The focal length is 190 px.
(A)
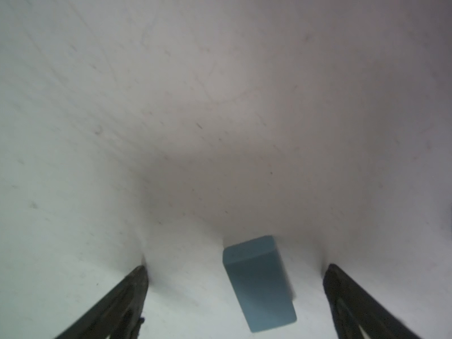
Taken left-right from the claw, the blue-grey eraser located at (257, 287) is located 0.9 centimeters to the right.
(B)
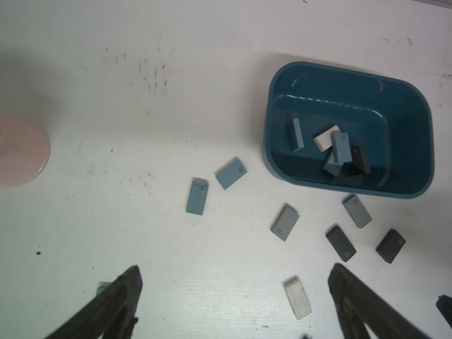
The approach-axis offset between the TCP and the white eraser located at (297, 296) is 10.4 centimeters.
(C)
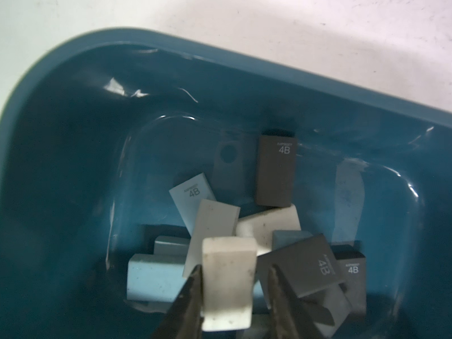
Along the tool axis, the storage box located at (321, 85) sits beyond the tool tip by 1.4 centimeters.
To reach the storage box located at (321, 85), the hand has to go right.
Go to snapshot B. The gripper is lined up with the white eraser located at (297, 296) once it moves 8.7 centimeters to the right and 19.3 centimeters down.
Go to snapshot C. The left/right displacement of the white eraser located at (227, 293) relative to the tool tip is 0.5 centimeters to the left.
